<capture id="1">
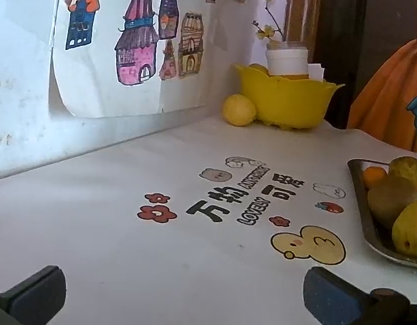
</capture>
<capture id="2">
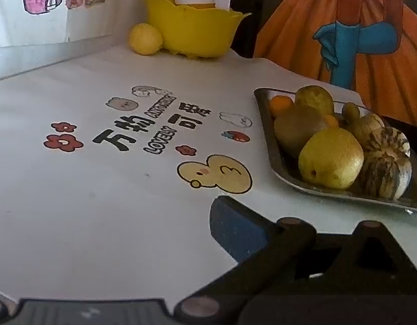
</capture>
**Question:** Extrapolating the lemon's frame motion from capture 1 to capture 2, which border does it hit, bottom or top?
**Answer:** top

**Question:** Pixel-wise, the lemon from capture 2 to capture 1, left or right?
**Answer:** right

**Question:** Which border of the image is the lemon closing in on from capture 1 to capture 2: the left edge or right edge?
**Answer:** left edge

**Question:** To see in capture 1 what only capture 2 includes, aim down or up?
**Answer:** down

